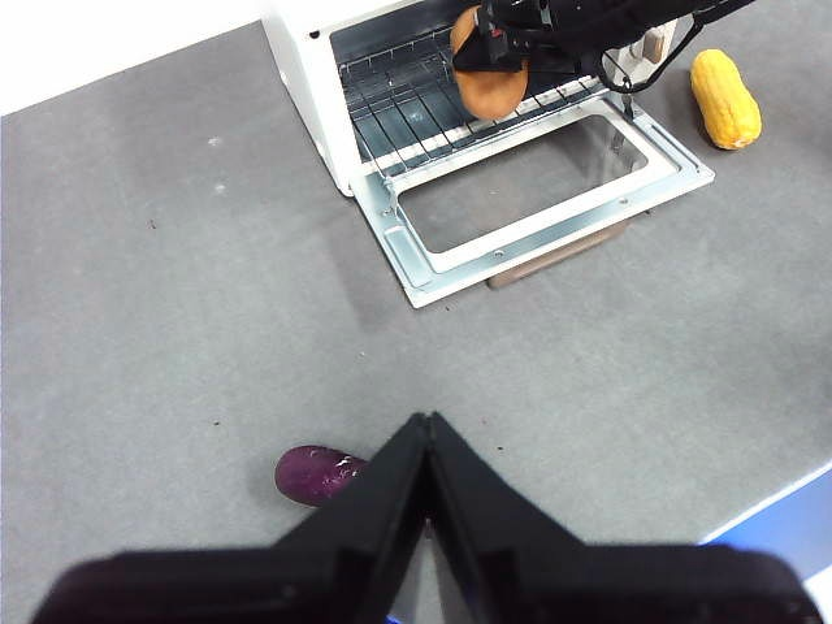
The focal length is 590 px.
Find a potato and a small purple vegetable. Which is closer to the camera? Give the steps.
Potato: pixel (488, 78), depth ≈ 51.8 cm
Small purple vegetable: pixel (319, 472), depth ≈ 42.2 cm
Compare the depths: 42.2 < 51.8
Answer: small purple vegetable
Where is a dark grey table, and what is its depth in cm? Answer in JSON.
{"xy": [182, 300], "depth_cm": 56.0}
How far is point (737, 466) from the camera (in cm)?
43.7
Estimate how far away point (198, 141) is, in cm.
67.4
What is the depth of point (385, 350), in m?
0.514
